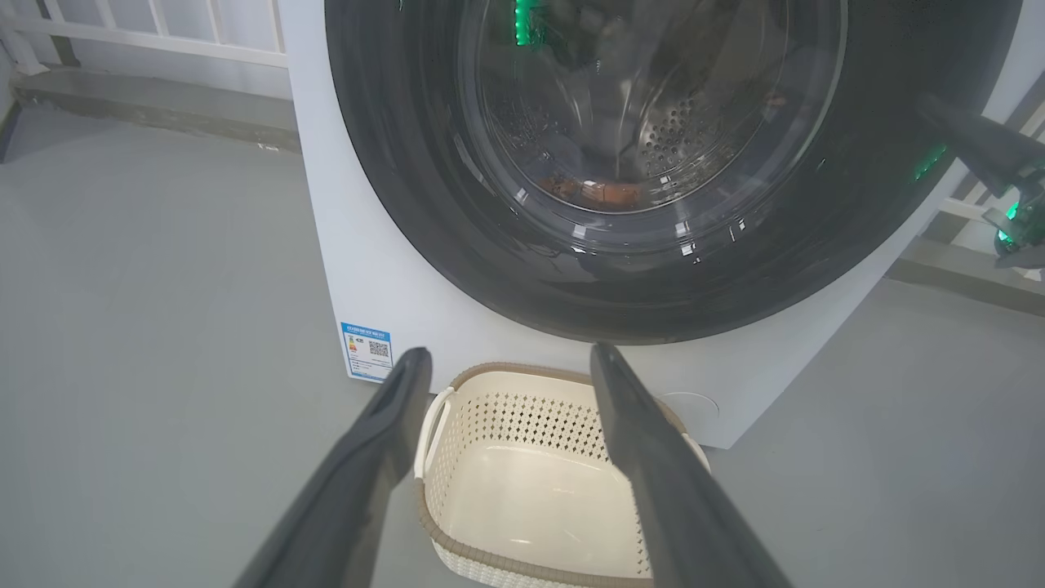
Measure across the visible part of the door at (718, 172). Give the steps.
Actual size: about 43.6 cm
Endpoints: (365, 172), (929, 172)
Size in pixels = 929 - 365 = 564 px
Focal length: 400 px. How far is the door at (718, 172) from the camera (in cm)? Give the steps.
Distance = focal length * actual size / size in pixels = 400 * 43.6 / 564 = 30.9 cm
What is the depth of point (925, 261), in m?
1.10
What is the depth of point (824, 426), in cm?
64.2
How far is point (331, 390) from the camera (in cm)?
56.0
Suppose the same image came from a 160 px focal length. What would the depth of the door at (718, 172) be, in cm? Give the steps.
Distance = focal length * actual size / size in pixels = 160 * 43.6 / 564 = 12.4 cm
